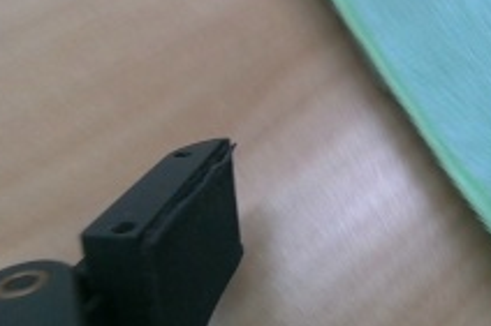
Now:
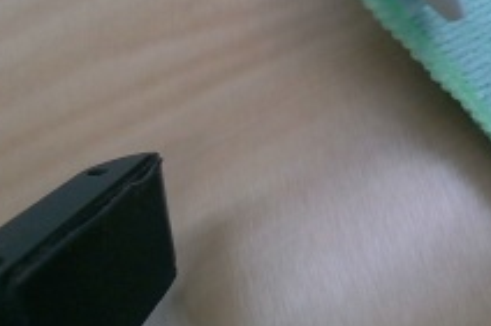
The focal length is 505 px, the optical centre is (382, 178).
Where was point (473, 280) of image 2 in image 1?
[245, 36]
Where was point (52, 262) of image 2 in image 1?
on the gripper
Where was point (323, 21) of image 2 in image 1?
out of view
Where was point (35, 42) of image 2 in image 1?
out of view
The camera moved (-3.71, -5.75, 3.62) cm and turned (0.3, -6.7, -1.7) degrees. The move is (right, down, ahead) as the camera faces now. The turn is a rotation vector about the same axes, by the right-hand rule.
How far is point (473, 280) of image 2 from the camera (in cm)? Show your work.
Match in image 1: (245, 36)
Lens distortion: small
With the camera's turn undone = (245, 36) rotated by (-0.3, 6.7, 1.7) degrees = (311, 39)
Parallax in y = 39 - 280 = -241 px
Pixels from centre = 39 - 178 = -139 px
Depth = (focal length * move down - pixels from centre * move ahead) / parallax = (505 * (-5.75) - (-139) * 3.62) / (-241) = (-2903.75 - (-503.18)) / (-241) = -2400.57 / (-241) = 10.0 cm
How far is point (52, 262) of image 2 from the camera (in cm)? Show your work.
Match in image 1: it moves with the camera, so can't triangulate
Estimated depth ~ 5.9 cm
